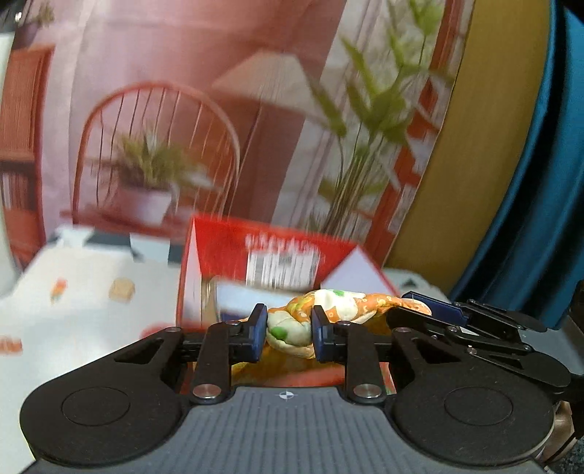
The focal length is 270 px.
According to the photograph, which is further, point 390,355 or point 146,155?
point 146,155

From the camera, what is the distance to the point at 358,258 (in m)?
0.47

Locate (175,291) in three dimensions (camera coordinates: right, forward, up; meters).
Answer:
(-0.182, 0.418, -0.073)

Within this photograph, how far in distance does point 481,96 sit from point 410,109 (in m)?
0.27

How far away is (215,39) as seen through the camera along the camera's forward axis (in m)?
0.45

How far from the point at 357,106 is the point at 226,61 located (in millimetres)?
323

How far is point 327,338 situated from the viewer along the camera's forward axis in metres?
0.10

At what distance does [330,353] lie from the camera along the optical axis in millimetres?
96

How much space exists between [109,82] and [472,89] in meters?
0.95

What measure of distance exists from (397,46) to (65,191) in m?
0.91

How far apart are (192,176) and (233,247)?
0.26 meters

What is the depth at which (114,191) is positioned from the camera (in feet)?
1.83

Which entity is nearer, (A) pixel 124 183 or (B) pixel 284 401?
(B) pixel 284 401

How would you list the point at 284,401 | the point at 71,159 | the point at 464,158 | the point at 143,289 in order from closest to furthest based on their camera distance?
the point at 284,401
the point at 143,289
the point at 71,159
the point at 464,158

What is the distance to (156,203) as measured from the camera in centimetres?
59.9

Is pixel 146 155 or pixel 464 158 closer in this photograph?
pixel 146 155

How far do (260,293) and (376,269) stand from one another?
200 mm

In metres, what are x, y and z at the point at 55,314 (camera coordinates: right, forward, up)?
(-0.325, 0.274, -0.095)

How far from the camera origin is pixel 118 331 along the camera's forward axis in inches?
11.99

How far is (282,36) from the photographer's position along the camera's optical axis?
0.47 m

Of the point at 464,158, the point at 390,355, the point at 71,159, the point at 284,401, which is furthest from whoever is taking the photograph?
the point at 464,158

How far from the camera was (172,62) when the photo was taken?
44.9cm

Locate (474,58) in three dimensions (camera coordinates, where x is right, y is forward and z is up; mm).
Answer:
(554, 524, 557)
